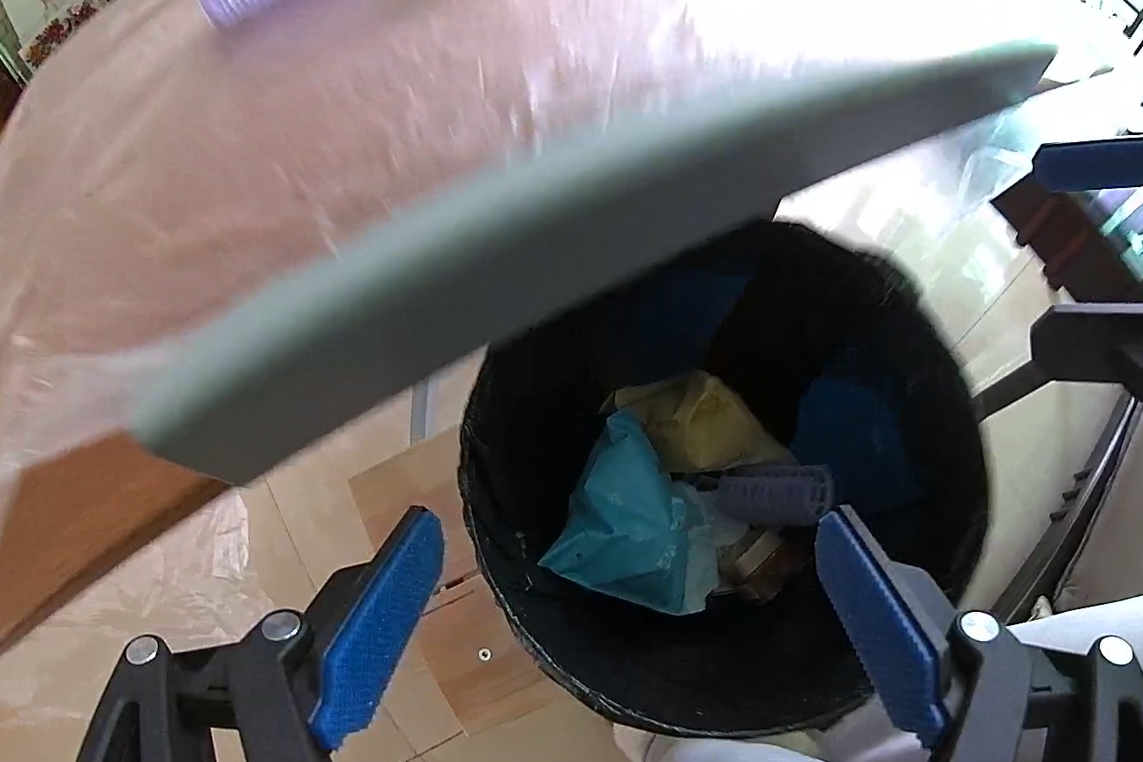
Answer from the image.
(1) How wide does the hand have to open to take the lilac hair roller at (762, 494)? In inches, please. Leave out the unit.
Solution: 1.5
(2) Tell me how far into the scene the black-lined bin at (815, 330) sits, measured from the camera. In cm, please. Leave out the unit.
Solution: 27.5
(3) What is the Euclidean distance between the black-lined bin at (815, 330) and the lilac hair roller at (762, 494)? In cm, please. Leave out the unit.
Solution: 10.0
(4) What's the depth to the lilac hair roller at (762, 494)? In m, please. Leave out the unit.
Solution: 0.307
